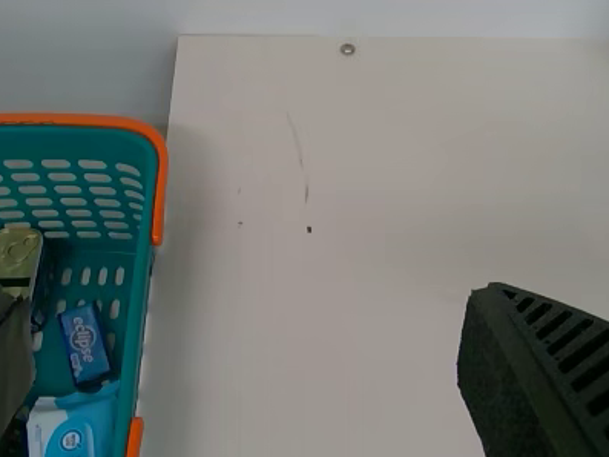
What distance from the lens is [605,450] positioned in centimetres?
7.3

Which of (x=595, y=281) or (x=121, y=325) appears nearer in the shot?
(x=595, y=281)

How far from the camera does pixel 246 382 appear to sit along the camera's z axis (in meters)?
0.436

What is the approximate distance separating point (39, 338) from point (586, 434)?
1.969 ft

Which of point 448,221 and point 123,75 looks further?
point 123,75

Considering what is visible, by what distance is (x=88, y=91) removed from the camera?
66.2 cm

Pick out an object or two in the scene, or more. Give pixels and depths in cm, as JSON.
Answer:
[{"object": "small blue pack", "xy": [86, 347], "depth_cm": 56.0}, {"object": "basket", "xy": [152, 149], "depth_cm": 46.5}]

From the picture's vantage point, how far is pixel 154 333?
452 millimetres

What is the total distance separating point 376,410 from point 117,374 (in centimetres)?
27.1

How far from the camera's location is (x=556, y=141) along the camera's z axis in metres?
0.550

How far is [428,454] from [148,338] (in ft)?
0.729

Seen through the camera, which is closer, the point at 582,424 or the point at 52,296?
the point at 582,424

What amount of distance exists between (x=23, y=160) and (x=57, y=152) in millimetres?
36

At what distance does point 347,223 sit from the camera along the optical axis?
503mm

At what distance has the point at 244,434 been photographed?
0.418 m

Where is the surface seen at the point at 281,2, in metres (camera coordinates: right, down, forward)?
(-0.022, -0.212, 0.568)

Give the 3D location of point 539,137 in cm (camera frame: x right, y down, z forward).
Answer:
(21.3, -8.3, 55.1)

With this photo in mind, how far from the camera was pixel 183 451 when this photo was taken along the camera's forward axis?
411 mm
